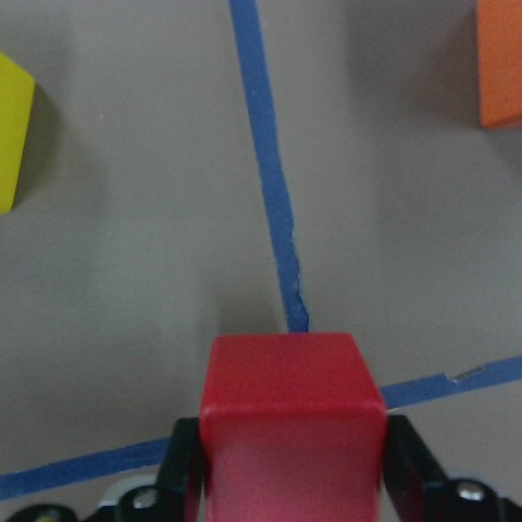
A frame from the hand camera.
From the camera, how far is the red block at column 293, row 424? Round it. 5 inches
